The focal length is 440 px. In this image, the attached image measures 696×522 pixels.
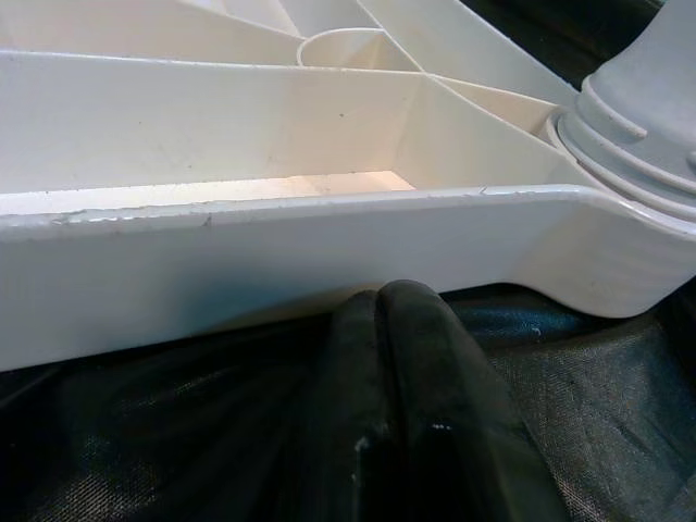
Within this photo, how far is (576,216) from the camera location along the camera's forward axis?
0.349 ft

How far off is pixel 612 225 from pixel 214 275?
0.312 ft

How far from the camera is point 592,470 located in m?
0.102

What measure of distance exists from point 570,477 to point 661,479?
26mm

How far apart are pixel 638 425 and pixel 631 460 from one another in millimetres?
11

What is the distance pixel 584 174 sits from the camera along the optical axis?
0.112 meters

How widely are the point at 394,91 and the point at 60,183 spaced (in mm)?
99

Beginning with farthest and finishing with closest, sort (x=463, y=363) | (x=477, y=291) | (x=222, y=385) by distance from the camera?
(x=477, y=291) > (x=222, y=385) > (x=463, y=363)

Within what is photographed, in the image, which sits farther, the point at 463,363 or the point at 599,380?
the point at 599,380

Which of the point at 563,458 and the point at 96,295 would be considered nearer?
the point at 96,295

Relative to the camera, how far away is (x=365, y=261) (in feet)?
0.291

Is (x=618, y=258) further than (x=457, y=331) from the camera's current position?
Yes

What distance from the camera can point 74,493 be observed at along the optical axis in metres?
0.076

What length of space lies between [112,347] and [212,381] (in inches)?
0.82

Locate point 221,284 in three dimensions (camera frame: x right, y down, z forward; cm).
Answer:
(-2.3, 0.5, 8.1)

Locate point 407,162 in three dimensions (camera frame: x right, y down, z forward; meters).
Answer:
(0.021, -0.034, 0.158)

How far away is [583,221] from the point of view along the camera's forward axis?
108 millimetres

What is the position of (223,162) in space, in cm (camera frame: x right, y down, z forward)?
(-3.7, -2.8, 13.1)

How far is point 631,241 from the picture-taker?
0.111m

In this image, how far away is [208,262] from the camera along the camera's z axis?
7.4cm

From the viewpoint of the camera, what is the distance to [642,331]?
13.8cm

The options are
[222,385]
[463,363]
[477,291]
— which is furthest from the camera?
[477,291]

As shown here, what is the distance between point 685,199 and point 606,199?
0.068ft
